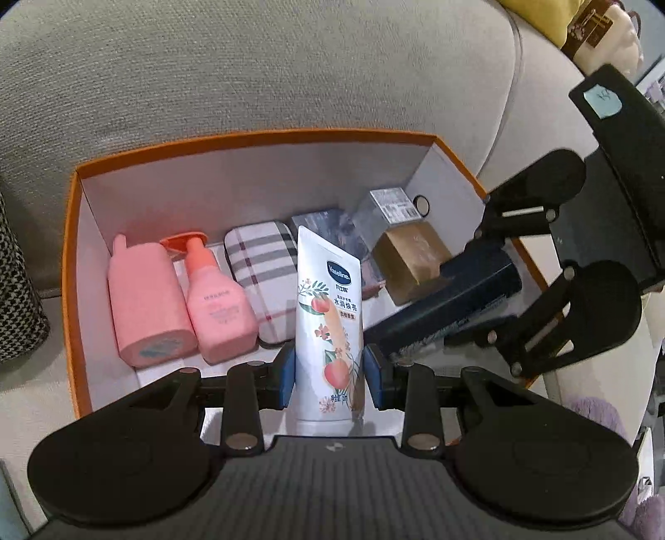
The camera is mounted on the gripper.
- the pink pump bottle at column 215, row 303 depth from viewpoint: 19.3 cm
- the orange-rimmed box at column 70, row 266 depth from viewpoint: 11.6 cm
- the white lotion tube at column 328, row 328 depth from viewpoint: 14.0 cm
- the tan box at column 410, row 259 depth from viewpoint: 25.9 cm
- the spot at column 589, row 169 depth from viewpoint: 13.1 cm
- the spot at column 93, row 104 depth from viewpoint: 13.1 cm
